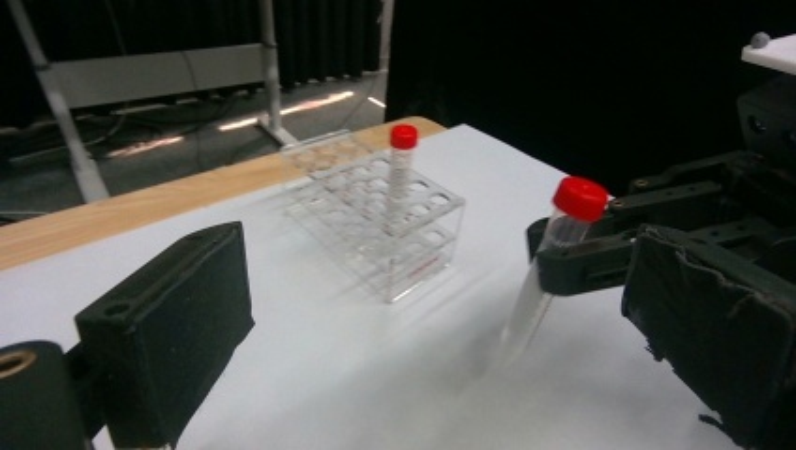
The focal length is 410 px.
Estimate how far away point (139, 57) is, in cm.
140.3
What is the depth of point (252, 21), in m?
1.96
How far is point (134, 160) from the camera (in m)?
1.57
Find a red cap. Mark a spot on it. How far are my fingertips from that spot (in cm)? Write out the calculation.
Where the fingertips would meet: pixel (432, 253), depth ≈ 11.4 cm
Red cap: pixel (581, 195), depth ≈ 16.7 cm
Forward = object depth - fingertip depth = 16.7 - 11.4 = 5.3 cm
Right of the fingertips ≈ 6.5 cm
Down from the fingertips ≈ -2.0 cm
Distance = √(forward² + right² + down²) = √(5.3² + 6.5² + (-2.0)²) = 8.6 cm
